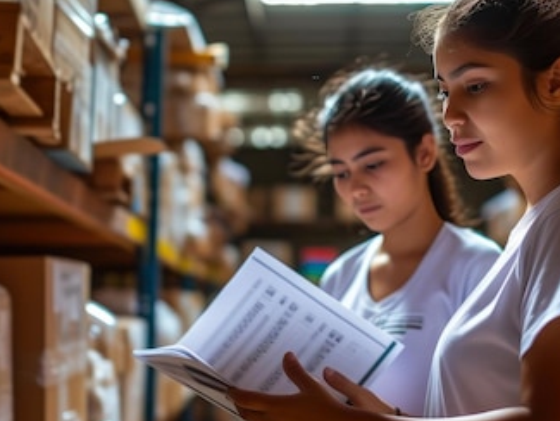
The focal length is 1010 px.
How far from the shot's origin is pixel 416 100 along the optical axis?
2109 mm

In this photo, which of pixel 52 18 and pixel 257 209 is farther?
pixel 257 209

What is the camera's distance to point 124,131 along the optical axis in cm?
288

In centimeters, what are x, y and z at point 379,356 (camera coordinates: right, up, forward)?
(15, -22, 152)

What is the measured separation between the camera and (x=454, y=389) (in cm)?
128

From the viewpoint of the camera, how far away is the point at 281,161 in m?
11.4

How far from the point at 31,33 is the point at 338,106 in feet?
2.90

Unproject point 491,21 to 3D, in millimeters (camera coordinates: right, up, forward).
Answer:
(267, 238, 1267)

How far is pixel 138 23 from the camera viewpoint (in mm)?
3245

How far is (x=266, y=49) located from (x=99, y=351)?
6.93 m

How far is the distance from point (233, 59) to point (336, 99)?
7.52 metres

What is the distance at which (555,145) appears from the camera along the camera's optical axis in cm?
128

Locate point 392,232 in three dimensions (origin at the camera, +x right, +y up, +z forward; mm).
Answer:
(229, -44, 2062)

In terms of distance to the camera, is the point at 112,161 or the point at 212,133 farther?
the point at 212,133

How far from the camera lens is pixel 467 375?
1.26 metres

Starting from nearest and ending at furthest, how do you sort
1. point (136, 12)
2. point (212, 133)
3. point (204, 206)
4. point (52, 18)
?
point (52, 18), point (136, 12), point (212, 133), point (204, 206)

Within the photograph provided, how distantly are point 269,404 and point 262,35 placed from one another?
7.79m

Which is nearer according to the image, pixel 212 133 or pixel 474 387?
pixel 474 387

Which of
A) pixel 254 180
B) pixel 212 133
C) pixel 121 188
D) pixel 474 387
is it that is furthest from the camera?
pixel 254 180

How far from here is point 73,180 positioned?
207 centimetres

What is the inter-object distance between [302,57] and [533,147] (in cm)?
834

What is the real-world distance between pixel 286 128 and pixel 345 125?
9.56 meters

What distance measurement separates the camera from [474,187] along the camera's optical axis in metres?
10.8
